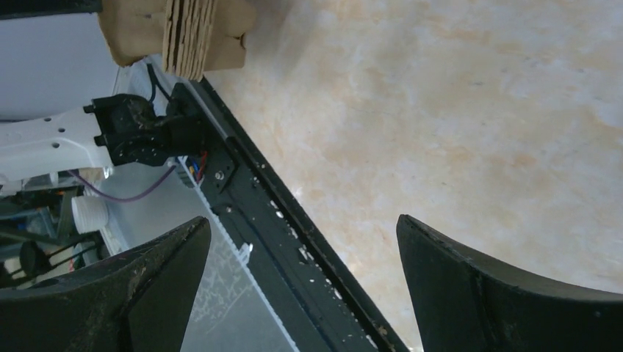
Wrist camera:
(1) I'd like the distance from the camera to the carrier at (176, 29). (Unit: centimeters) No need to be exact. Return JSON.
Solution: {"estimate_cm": 28}
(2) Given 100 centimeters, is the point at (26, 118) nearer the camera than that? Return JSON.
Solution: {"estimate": true}
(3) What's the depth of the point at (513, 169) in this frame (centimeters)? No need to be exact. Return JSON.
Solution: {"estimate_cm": 25}
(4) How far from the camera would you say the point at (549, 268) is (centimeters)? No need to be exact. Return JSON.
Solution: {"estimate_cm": 25}
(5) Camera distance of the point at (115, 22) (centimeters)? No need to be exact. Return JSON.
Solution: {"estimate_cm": 27}
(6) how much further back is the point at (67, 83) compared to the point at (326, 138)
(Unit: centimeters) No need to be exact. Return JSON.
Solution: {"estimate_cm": 27}
